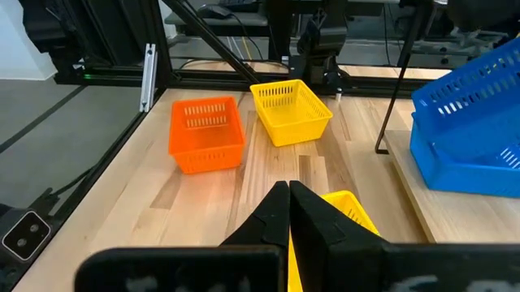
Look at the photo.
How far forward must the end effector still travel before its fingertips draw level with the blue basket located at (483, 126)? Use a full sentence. Ignoring sideways offset, the blue basket located at (483, 126) is ahead of the fingertips along the gripper's pointing direction by 200 mm.
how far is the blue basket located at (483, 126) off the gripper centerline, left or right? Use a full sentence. The lateral move that lines the hand up with the blue basket located at (483, 126) is 246 mm to the right.
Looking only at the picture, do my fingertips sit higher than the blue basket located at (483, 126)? No.
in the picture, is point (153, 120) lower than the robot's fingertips No.
